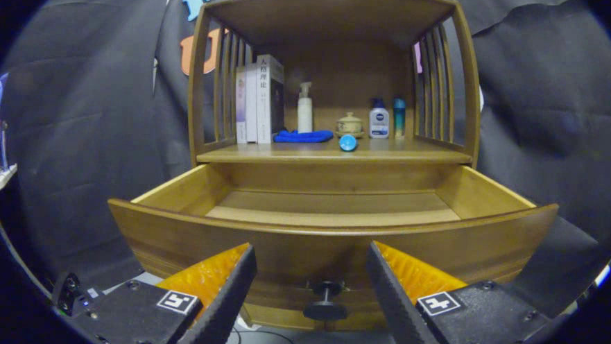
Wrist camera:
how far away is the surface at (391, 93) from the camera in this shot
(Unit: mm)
629
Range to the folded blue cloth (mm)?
560
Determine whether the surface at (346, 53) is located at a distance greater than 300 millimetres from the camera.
yes
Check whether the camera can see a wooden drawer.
yes
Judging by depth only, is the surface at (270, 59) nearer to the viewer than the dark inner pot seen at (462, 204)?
not in view
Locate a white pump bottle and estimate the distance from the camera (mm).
(304, 107), 633 millimetres
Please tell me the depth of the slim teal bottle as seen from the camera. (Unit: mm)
625
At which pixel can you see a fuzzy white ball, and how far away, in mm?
not visible
